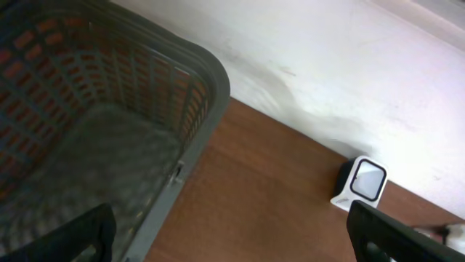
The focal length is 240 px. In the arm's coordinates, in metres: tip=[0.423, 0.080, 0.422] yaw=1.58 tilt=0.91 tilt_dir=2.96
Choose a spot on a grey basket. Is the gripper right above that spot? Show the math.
Grey basket: pixel (214, 83)
Spot straight below the gripper: (180, 236)
Offset right in the picture ≈ 0.014 m
Offset up in the picture ≈ 0.180 m
Picture right, in the arm's axes = (cos(yaw), sin(yaw)) = (cos(1.58), sin(1.58)) = (-0.009, 1.000)
Picture up, in the arm's axes = (-sin(yaw), cos(yaw)) = (-1.000, -0.009)
Move = offset right * picture right + offset up * picture up = 0.014 * (-0.009, 1.000) + 0.180 * (-1.000, -0.009) = (-0.180, 0.012) m
Target = tip + move = (0.423, 0.080) + (-0.180, 0.012) = (0.243, 0.092) m
Distance to move = sqrt((-0.180)^2 + 0.012^2) = 0.180 m
Lined up (within 0.02 m)? 0.180 >= 0.02, so no
